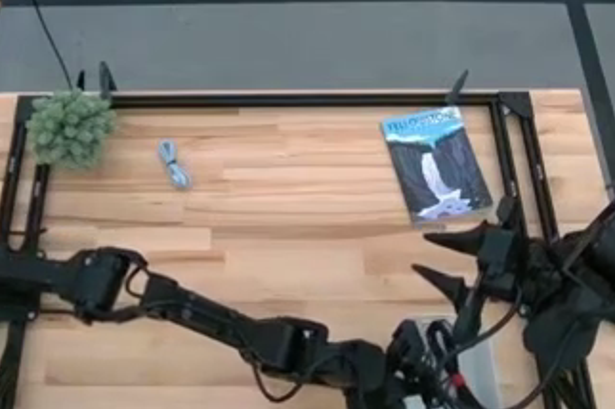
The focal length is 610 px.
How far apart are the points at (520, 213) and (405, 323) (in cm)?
21.8
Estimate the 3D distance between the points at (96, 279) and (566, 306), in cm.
52.7
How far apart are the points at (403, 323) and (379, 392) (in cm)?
9.9
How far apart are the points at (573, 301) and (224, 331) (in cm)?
39.9
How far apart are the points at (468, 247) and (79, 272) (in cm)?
48.4
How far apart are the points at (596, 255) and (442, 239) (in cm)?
18.1
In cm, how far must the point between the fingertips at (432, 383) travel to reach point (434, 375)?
2.8
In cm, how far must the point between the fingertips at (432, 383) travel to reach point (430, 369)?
3.0
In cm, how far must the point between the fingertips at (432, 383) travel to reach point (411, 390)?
3.3
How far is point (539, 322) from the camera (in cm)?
59.7
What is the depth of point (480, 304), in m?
0.70
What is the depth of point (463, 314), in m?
0.68
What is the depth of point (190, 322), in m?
0.74
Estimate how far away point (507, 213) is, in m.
0.72
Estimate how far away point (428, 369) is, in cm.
87.1
